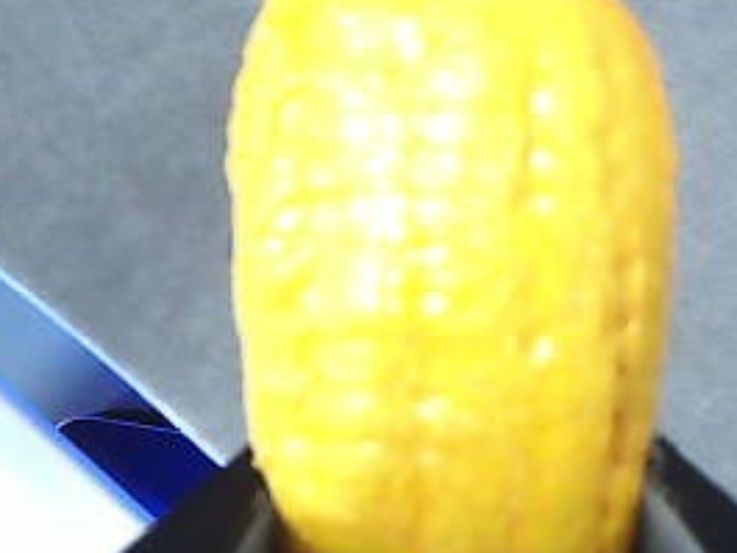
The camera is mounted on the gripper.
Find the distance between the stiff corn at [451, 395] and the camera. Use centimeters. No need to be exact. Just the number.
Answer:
10
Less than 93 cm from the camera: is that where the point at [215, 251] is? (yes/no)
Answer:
yes
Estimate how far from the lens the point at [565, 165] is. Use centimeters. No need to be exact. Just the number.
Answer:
10
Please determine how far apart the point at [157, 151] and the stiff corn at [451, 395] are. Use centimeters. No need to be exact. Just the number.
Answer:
31
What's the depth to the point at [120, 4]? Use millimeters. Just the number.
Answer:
417
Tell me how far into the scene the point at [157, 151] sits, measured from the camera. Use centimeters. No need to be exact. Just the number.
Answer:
40
